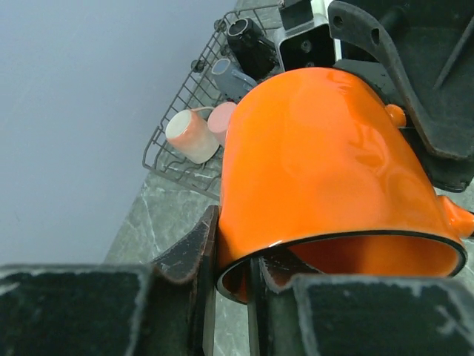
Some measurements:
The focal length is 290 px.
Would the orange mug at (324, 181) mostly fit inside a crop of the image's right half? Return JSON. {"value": "yes"}
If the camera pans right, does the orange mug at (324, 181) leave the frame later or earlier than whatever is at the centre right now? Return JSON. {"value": "later"}
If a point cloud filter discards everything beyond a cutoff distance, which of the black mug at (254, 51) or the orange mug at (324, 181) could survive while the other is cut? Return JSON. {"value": "the orange mug"}
